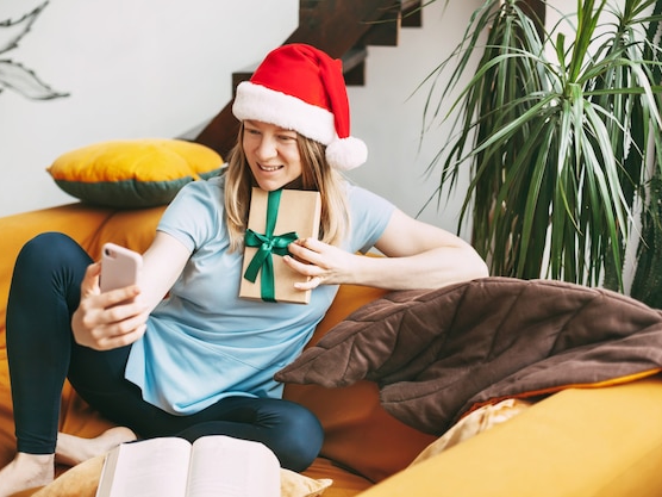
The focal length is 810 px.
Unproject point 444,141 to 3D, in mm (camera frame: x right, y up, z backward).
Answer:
(392, 369, -2809)

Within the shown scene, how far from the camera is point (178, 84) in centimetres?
314

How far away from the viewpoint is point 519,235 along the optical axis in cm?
183

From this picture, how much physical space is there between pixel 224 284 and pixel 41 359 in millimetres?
359

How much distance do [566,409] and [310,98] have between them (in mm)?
772

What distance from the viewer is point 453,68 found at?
9.10 ft

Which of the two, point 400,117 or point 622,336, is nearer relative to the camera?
point 622,336

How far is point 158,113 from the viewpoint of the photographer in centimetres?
313

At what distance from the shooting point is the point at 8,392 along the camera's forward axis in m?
1.84

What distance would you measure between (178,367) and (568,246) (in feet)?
2.72

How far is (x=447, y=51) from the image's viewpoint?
273cm

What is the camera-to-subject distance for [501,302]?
1.34 meters

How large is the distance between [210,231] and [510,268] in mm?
696

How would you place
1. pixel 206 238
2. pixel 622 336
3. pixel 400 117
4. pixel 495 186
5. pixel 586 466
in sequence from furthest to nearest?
pixel 400 117 → pixel 495 186 → pixel 206 238 → pixel 622 336 → pixel 586 466

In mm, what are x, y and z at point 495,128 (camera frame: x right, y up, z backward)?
(353, 257, -1746)

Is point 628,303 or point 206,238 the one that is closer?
point 628,303

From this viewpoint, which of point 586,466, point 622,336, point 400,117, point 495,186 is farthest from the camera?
point 400,117

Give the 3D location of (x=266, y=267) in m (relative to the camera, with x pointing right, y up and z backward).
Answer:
(-0.12, -0.04, -1.54)

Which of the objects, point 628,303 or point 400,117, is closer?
point 628,303

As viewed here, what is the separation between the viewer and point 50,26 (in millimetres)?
2904

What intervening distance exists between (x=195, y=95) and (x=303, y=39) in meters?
0.74

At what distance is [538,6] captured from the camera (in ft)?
7.26

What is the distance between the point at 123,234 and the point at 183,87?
1.13m
